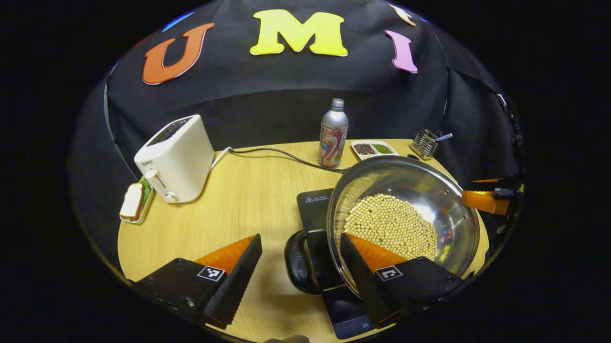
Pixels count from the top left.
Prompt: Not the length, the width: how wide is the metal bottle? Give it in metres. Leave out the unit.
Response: 0.056

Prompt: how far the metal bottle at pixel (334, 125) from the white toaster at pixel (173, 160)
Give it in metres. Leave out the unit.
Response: 0.322

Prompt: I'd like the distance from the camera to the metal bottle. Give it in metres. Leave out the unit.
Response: 0.291

